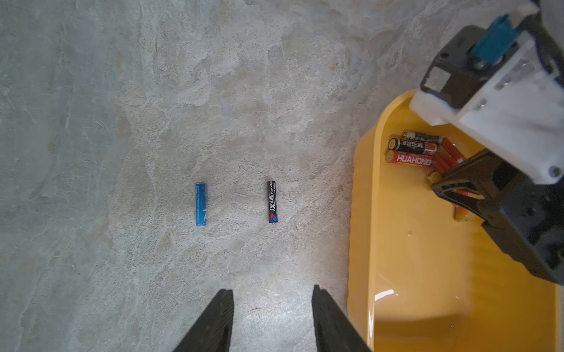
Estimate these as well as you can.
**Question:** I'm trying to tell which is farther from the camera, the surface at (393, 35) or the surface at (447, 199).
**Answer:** surface at (393, 35)

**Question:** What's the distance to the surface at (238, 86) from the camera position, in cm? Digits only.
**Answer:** 22.1

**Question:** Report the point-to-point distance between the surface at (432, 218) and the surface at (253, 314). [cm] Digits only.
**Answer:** 22.0

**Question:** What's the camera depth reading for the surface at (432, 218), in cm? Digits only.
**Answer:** 22.2

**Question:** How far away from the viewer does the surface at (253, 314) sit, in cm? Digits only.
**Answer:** 20.6

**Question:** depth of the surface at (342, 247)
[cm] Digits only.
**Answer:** 21.7

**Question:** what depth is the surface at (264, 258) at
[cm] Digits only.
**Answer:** 21.1

